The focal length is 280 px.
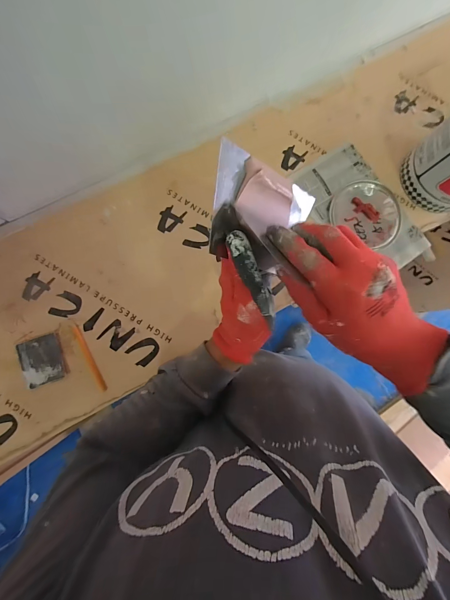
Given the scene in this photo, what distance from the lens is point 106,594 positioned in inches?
6.26

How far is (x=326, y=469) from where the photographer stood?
224 millimetres

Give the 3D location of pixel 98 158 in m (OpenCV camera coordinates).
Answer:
(-0.249, -0.277, 0.541)

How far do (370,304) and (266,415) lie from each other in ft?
0.523

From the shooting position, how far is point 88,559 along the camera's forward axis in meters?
0.182

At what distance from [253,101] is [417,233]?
0.466 meters

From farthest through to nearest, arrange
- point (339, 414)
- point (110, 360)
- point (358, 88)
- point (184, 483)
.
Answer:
point (358, 88) > point (110, 360) > point (339, 414) > point (184, 483)

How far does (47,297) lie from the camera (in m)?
0.556

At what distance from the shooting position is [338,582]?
0.151m

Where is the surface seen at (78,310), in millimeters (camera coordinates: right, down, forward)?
(-297, 21, 559)

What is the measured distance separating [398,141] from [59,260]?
0.786 metres

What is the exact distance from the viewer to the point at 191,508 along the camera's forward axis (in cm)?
19.5

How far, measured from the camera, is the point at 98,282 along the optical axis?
55.9 centimetres

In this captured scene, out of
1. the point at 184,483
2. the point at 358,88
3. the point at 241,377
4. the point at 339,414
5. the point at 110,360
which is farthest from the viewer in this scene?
the point at 358,88

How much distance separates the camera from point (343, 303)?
8.84 inches

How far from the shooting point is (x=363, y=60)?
25.04 inches

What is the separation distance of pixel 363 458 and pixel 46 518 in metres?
0.283

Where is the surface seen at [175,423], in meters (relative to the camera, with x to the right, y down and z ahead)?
(-0.058, 0.145, 0.324)

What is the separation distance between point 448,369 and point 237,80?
684 mm

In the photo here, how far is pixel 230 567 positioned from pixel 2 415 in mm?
562

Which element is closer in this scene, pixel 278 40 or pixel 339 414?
pixel 339 414

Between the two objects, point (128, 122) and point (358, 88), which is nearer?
point (128, 122)

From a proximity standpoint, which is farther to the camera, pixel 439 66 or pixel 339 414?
pixel 439 66
